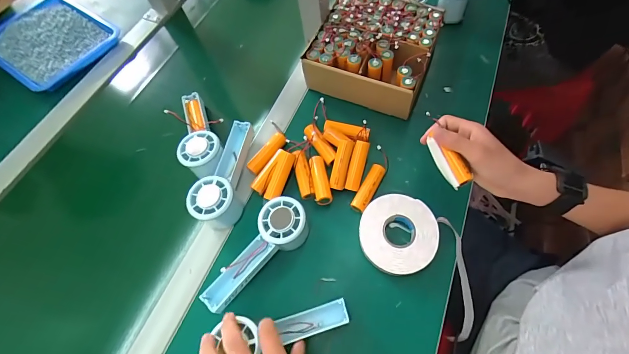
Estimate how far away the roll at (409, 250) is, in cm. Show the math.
Endpoints: (400, 194), (400, 275)
Real size ≈ 10.9 cm
Apparent size = 275 - 194 = 81 px
Focal length ≈ 330 px
Distance from the camera = focal length × real size / apparent size = 330 × 10.9 / 81 = 44.4 cm
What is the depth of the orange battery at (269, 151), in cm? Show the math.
Endpoints: (283, 134), (250, 171)
Real size ≈ 7.3 cm
Apparent size = √((283 - 250)² + (171 - 134)²) = 50 px
Distance from the camera = focal length × real size / apparent size = 330 × 7.3 / 50 = 48.2 cm
